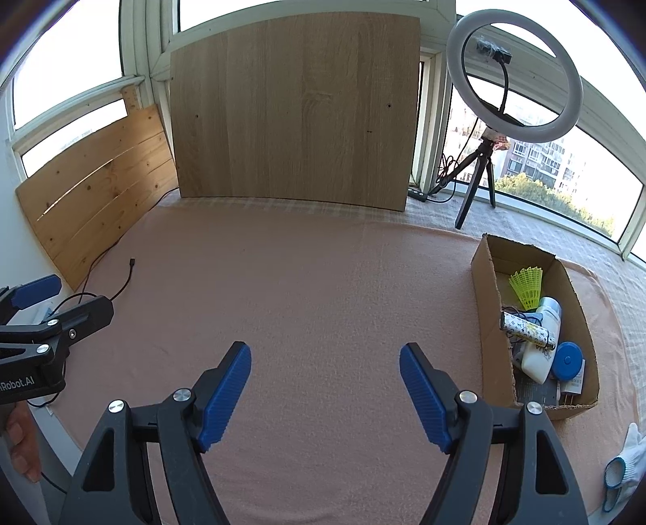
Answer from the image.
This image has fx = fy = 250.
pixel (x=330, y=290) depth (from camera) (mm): 331
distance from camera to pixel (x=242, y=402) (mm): 229
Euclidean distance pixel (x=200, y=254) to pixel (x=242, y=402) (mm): 269
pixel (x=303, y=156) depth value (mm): 445
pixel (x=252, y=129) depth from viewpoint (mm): 427
